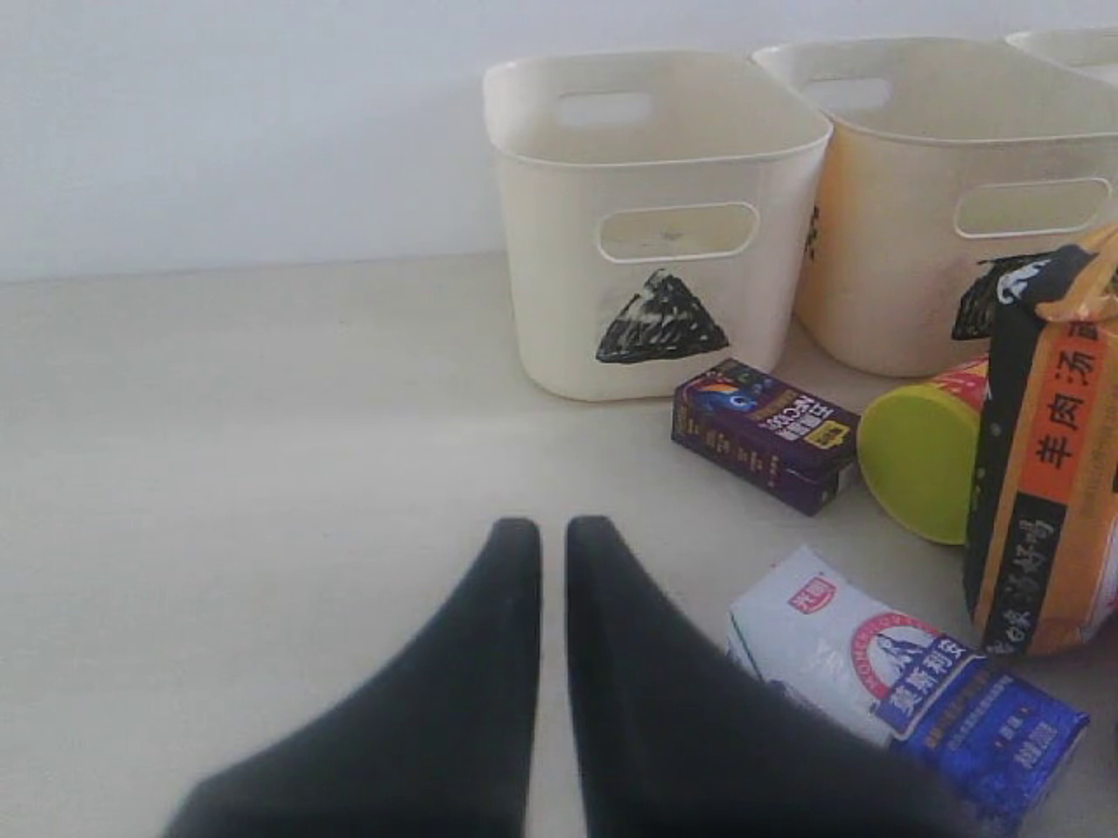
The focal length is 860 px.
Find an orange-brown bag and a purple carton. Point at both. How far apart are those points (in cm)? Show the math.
Orange-brown bag: pixel (1048, 472), depth: about 26.9 cm
Purple carton: pixel (764, 430), depth: about 40.2 cm
Gap across the image: about 5.6 cm
Depth gap = 40.2 - 26.9 = 13.3 cm
Straight-line distance = sqrt(gap across the image^2 + depth gap^2) = sqrt(5.6^2 + 13.3^2) = 14.4 cm
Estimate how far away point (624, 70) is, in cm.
61.0
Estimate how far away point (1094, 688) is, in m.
0.313
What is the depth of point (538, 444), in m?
0.454
